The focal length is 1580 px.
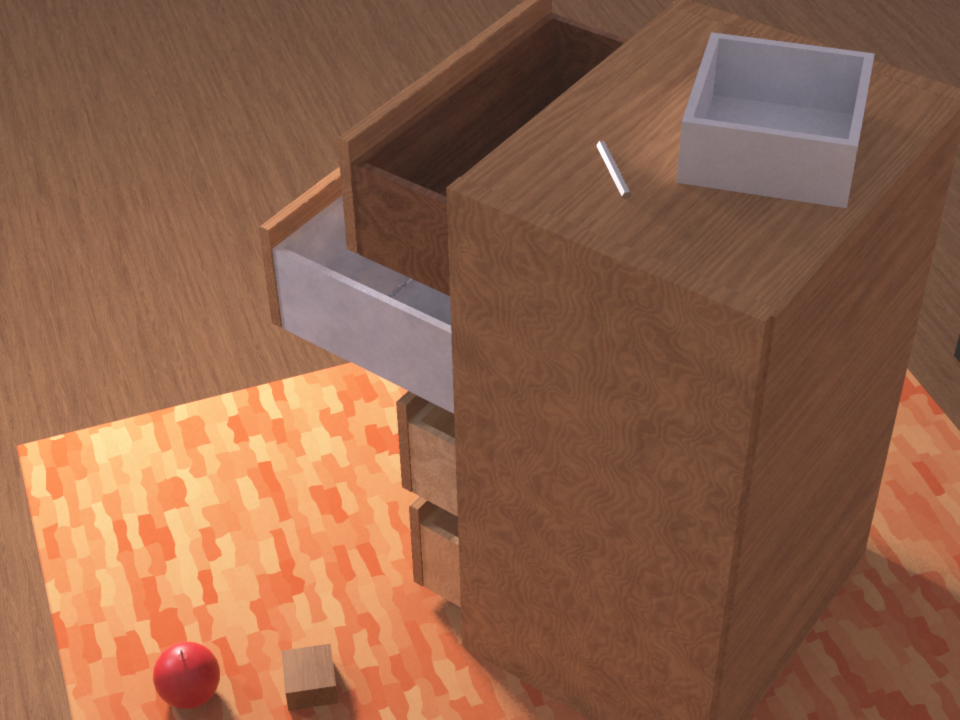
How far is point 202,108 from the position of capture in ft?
12.871

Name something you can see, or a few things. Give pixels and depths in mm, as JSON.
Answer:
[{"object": "bin", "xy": [780, 102], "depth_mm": 1332}, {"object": "block", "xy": [309, 677], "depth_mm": 1591}]

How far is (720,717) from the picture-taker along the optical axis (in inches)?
58.22

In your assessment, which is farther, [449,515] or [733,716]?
[449,515]

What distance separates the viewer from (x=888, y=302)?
138.8 cm

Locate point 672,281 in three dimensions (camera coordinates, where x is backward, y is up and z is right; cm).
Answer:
(-116.6, 5.8, 14.2)

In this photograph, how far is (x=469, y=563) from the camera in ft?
5.097

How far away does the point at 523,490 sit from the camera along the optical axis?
1428mm

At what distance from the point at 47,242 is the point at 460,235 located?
2451 mm

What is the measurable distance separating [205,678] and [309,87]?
2622mm

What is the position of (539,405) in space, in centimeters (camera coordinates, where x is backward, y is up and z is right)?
(-134.4, -3.9, 5.1)

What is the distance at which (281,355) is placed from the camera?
3.243m

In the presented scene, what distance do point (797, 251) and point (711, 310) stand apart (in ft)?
0.295

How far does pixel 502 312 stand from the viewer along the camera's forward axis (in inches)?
51.29

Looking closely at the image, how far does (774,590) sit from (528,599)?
0.236 metres

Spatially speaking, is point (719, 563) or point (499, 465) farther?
point (499, 465)

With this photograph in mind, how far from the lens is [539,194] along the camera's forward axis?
124.9 centimetres

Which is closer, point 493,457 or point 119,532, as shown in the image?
point 493,457
